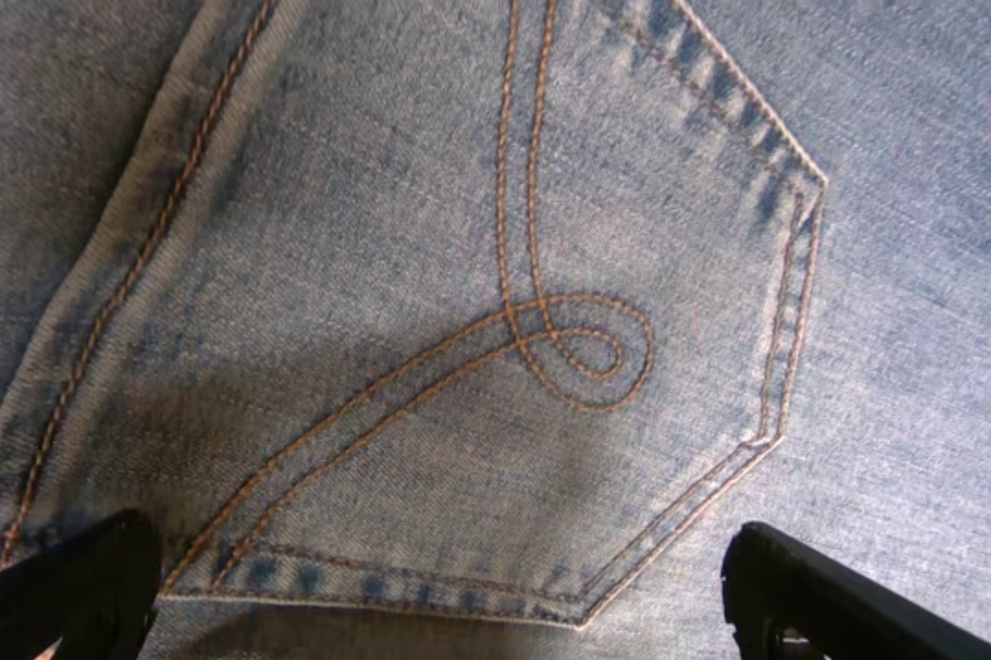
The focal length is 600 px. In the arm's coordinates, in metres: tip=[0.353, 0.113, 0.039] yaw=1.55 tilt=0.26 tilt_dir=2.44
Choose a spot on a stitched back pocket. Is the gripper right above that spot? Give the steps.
Stitched back pocket: pixel (464, 350)
Where the gripper would land: (422, 476)
Gap right in the image ≈ 0.009 m
Gap up in the image ≈ 0.025 m
Image right, in the arm's axes = (cos(yaw), sin(yaw)) = (cos(1.55), sin(1.55)) = (0.021, 1.000)
Image up, in the arm's axes = (-sin(yaw), cos(yaw)) = (-1.000, 0.021)
Move = gap right * image right + gap up * image up = 0.009 * (0.021, 1.000) + 0.025 * (-1.000, 0.021) = (-0.025, 0.010) m
Goal = tip + move = (0.353, 0.113) + (-0.025, 0.010) = (0.328, 0.123) m
Distance to move = sqrt((-0.025)^2 + 0.010^2) = 0.027 m
Lined up (within 0.02 m)? 0.027 >= 0.02, so no
